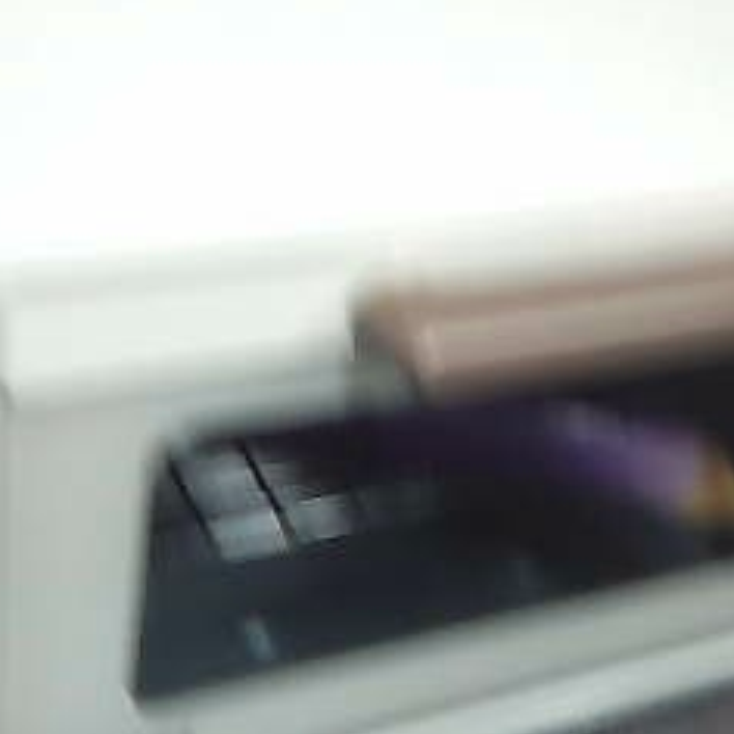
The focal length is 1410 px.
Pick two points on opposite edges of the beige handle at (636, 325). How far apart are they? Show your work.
Real size ≈ 2.1 cm
Opposite edges: (631, 275), (641, 367)
Size in pixels = √((641 − 631)² + (367 − 275)²) = 93 px
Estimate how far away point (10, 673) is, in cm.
32.6
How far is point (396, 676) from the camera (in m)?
0.395
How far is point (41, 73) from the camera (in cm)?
31.0
